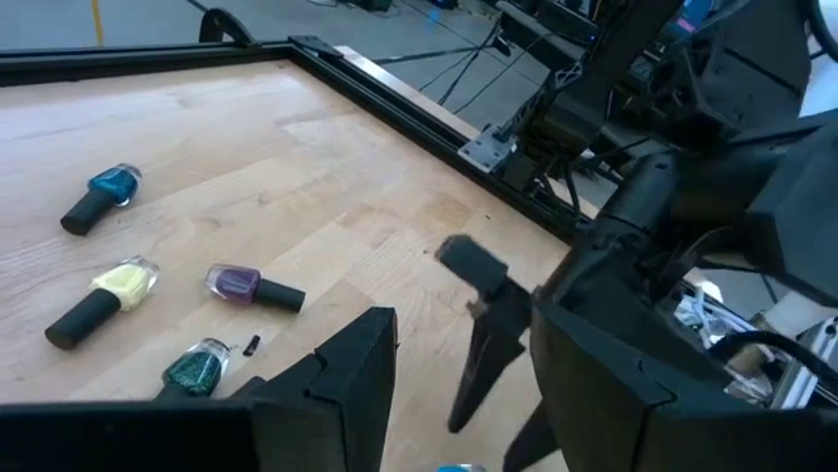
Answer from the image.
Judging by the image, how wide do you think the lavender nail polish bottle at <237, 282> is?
about 2.0 centimetres
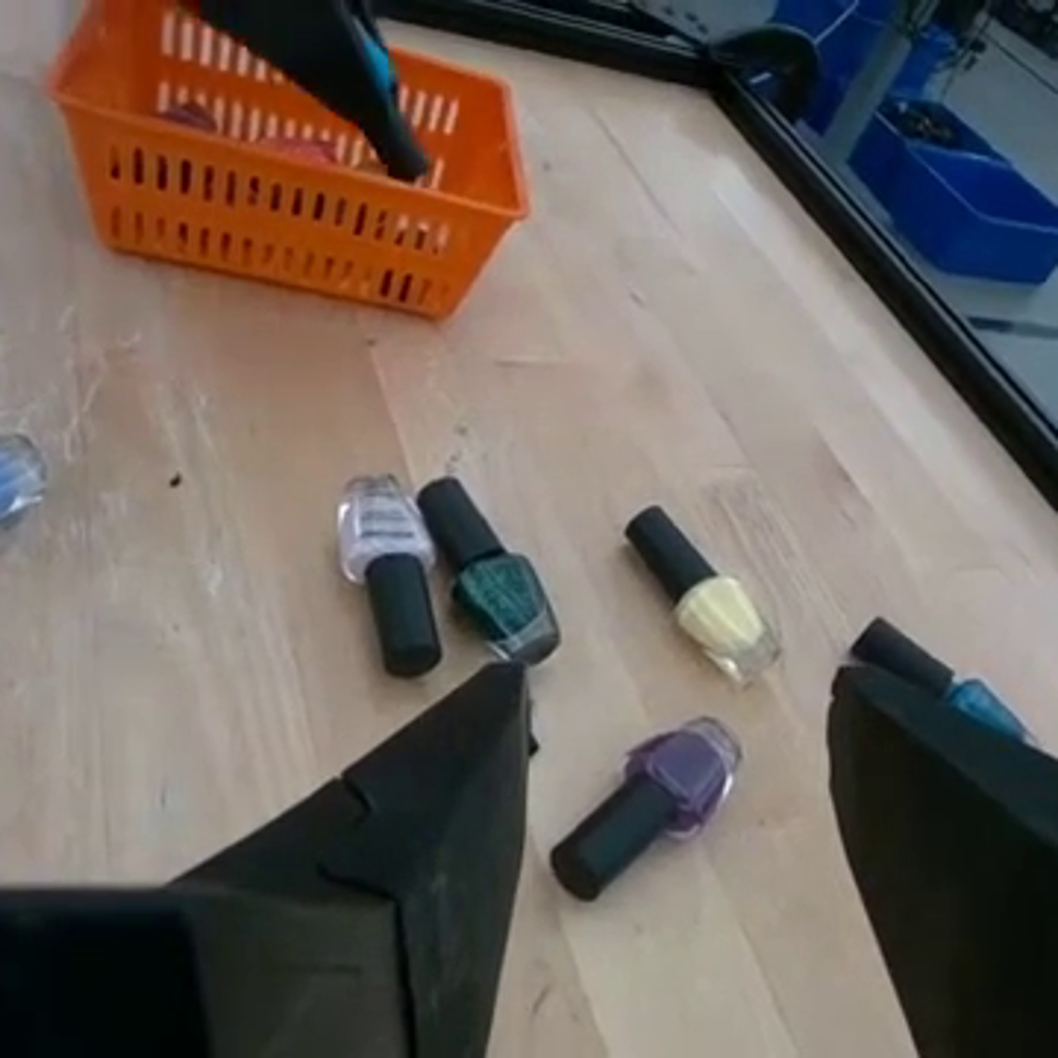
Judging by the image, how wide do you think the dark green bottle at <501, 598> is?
about 2.1 centimetres
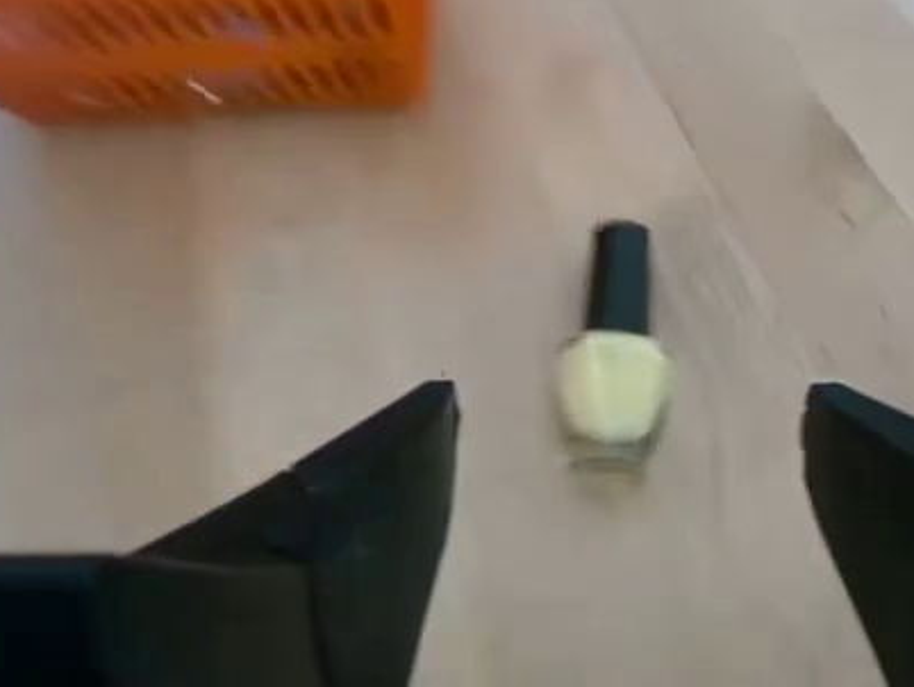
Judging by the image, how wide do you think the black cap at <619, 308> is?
about 1.4 centimetres
